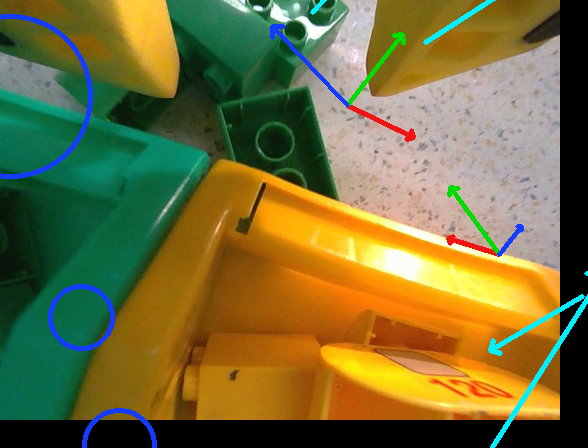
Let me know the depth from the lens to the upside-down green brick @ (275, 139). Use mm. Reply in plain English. I'd estimate 117 millimeters.
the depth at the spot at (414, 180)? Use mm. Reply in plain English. The spot at (414, 180) sits about 141 millimeters away.
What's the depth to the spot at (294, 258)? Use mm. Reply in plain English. It's roughly 88 millimeters from the lens.
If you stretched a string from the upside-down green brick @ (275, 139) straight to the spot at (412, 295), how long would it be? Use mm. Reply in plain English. approx 65 millimeters
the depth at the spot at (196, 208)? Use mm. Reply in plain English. 79 millimeters.
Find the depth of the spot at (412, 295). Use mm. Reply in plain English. It's about 91 millimeters away.
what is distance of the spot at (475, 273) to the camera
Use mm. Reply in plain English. Roughly 101 millimeters from the viewpoint.
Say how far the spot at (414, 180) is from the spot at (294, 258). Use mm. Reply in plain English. It's about 78 millimeters.
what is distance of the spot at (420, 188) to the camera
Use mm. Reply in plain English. It's roughly 141 millimeters from the lens.
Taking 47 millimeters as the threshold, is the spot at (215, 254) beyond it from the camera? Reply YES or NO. YES
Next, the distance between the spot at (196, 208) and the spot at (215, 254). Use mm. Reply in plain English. The distance is about 12 millimeters.
